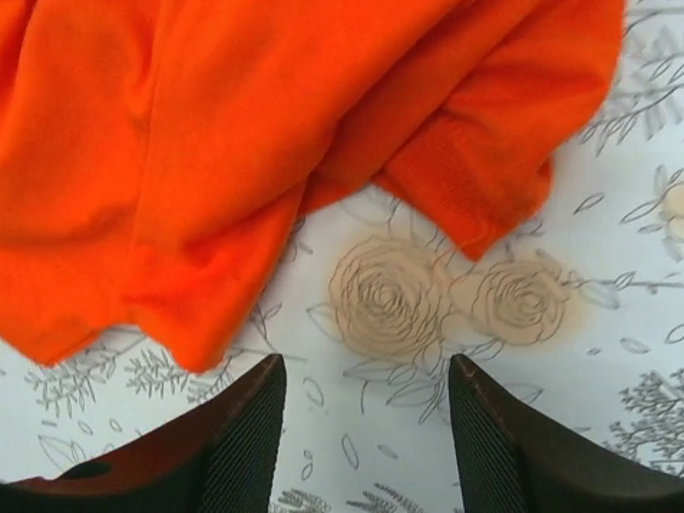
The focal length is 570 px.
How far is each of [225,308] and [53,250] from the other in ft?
0.224

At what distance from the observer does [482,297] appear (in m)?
0.170

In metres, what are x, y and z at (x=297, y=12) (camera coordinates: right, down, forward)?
(-0.010, -0.057, 0.137)

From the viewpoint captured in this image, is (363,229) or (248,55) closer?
(248,55)

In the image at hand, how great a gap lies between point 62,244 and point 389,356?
11.6 cm

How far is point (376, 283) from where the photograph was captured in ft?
0.592

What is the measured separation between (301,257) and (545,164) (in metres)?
0.083

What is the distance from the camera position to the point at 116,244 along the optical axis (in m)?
0.191

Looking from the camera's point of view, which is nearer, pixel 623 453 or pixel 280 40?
pixel 280 40

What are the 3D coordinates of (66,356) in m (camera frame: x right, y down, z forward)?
(-0.101, 0.037, 0.210)

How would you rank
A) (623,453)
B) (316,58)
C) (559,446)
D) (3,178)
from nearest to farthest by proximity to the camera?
(559,446) < (316,58) < (623,453) < (3,178)

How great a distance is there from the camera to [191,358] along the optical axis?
0.575 ft

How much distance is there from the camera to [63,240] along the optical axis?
192mm

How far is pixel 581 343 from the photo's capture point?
0.530ft

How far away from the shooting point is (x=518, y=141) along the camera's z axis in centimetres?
13.5

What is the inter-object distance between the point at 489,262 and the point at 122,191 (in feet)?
0.378

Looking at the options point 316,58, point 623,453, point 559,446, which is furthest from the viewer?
point 623,453

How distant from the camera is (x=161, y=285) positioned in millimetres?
185

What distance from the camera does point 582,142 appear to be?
6.09 inches

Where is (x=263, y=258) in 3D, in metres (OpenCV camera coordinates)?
(-0.024, 0.001, 0.176)

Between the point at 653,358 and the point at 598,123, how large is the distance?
0.225ft

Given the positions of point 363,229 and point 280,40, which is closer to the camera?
point 280,40

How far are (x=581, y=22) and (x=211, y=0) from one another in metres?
0.091
